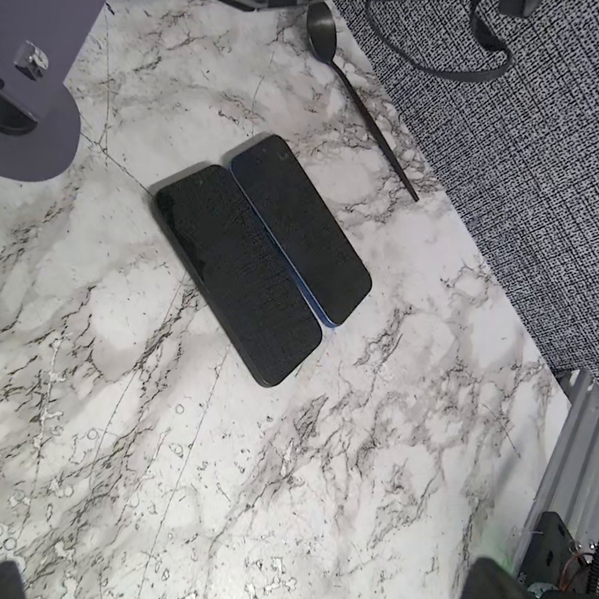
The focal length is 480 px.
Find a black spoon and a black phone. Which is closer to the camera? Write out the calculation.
Black spoon: at (323, 50), depth ≈ 46.9 cm
Black phone: at (285, 199), depth ≈ 37.8 cm
Comparison: 37.8 < 46.9
Answer: black phone
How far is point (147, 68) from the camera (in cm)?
35.4
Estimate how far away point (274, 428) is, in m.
0.322
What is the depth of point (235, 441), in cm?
30.3
